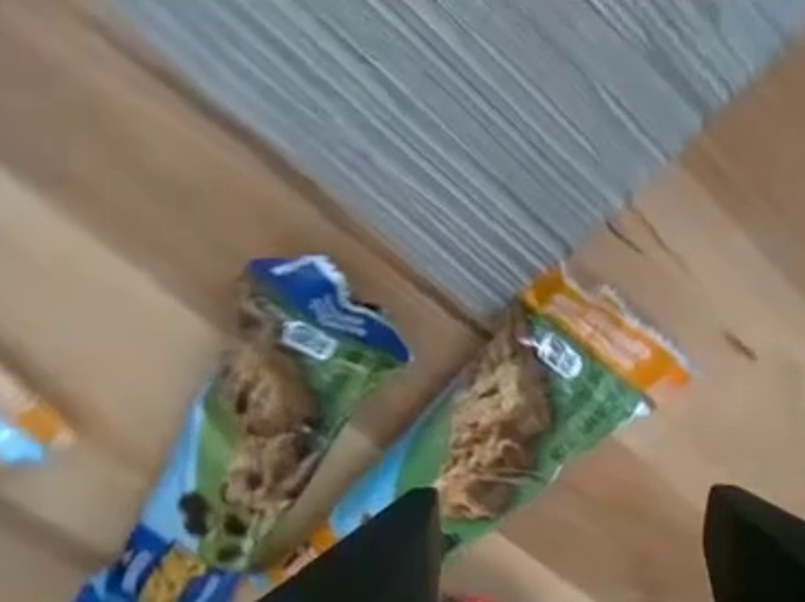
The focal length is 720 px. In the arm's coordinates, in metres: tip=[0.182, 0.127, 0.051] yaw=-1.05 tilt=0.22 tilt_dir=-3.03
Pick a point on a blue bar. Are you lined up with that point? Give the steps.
Blue bar: at (241, 437)
Where the gripper would land: (577, 325)
Offset right in the image: about -0.079 m
Offset up in the image: about -0.027 m
Image right, in the arm's axes = (cos(yaw), sin(yaw)) = (cos(-1.05), sin(-1.05)) = (0.498, -0.867)
Image up, in the arm's axes = (-sin(yaw), cos(yaw)) = (0.867, 0.498)
Move = offset right * image right + offset up * image up = -0.079 * (0.498, -0.867) + (-0.027) * (0.867, 0.498) = (-0.063, 0.055) m
Goal = tip + move = (0.182, 0.127) + (-0.063, 0.055) = (0.119, 0.182) m
Distance to move = sqrt((-0.063)^2 + 0.055^2) = 0.084 m
Lined up (within 0.02 m)? 0.084 >= 0.02, so no
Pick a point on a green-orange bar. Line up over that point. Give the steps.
Green-orange bar: at (528, 424)
Where the gripper would land: (577, 325)
Offset right in the image: about -0.010 m
Offset up in the image: about -0.023 m
Image right, in the arm's axes = (cos(yaw), sin(yaw)) = (cos(-1.05), sin(-1.05)) = (0.498, -0.867)
Image up, in the arm's axes = (-sin(yaw), cos(yaw)) = (0.867, 0.498)
Move = offset right * image right + offset up * image up = -0.010 * (0.498, -0.867) + (-0.023) * (0.867, 0.498) = (-0.025, -0.003) m
Goal = tip + move = (0.182, 0.127) + (-0.025, -0.003) = (0.157, 0.124) m
Distance to move = sqrt((-0.025)^2 + (-0.003)^2) = 0.025 m
Lined up before moving (within 0.02 m)? 0.025 >= 0.02, so no
